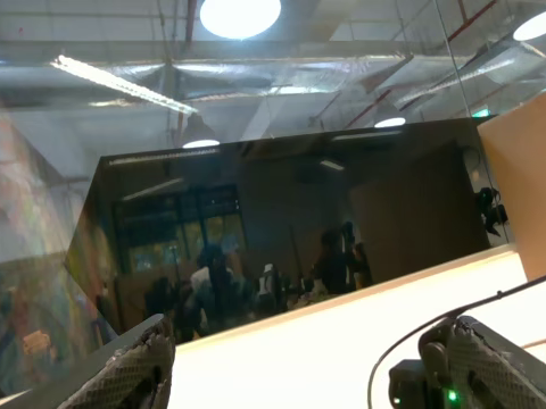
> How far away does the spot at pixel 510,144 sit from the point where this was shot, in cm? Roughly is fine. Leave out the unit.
101
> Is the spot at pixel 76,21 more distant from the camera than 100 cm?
yep
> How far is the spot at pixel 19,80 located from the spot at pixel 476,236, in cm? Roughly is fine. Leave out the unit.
251
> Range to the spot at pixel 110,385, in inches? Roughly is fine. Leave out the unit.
3
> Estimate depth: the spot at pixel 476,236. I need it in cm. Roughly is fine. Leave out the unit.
110
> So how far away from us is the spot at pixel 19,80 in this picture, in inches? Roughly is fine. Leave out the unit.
89
